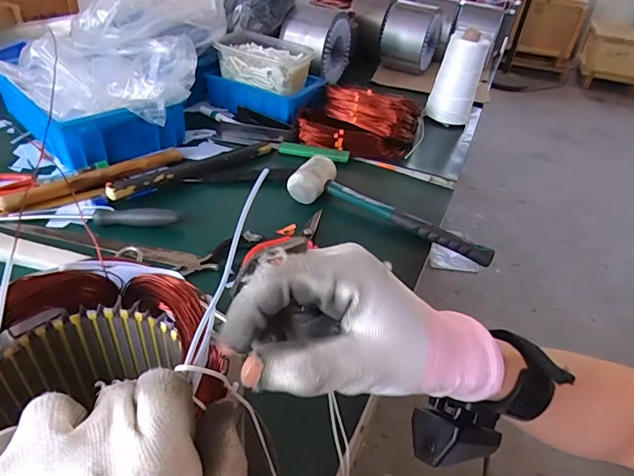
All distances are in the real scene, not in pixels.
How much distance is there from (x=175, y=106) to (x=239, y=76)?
0.552 ft

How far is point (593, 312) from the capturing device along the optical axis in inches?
62.05

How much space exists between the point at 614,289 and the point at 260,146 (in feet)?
5.19

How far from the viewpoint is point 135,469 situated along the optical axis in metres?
0.15

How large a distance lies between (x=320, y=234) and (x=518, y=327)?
3.876 feet

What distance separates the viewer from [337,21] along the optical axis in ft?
2.82

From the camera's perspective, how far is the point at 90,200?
575 millimetres

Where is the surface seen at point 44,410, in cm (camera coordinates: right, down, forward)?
(-9.9, 6.3, 16.0)

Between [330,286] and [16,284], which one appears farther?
[16,284]

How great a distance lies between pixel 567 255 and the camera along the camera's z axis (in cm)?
178.9

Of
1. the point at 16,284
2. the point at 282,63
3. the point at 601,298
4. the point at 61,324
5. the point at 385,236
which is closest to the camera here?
the point at 16,284

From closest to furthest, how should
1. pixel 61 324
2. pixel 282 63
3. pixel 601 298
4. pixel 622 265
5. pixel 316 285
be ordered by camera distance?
1. pixel 316 285
2. pixel 61 324
3. pixel 282 63
4. pixel 601 298
5. pixel 622 265

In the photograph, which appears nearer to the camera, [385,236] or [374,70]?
[385,236]

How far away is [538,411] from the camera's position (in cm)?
27.3

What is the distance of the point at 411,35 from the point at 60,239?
883 mm

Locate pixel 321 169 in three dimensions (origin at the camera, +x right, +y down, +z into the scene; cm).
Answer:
(0.7, -9.5, 61.0)

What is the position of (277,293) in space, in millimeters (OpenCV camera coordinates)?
(-17, 24, 193)

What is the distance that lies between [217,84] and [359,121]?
0.874 feet

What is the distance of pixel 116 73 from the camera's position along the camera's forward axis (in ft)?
2.29

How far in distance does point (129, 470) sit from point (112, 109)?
566 mm

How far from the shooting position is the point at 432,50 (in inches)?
43.55

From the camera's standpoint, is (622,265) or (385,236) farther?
(622,265)

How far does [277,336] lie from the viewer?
0.701 feet
